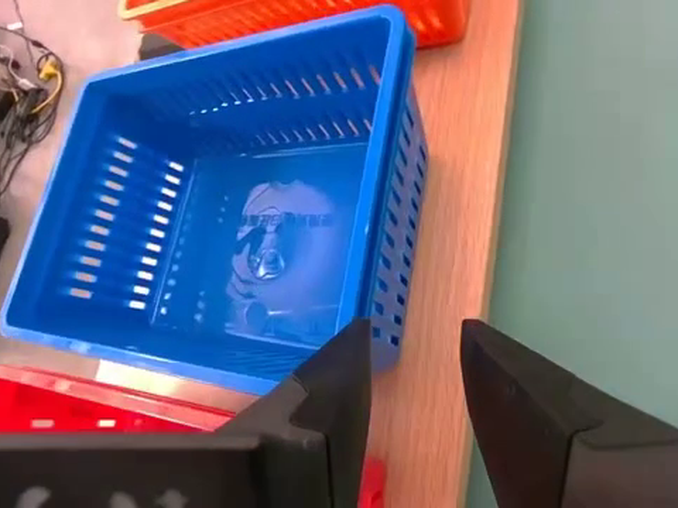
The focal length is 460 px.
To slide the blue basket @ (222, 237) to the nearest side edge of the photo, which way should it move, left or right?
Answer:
left
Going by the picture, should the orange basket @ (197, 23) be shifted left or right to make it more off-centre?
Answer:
left
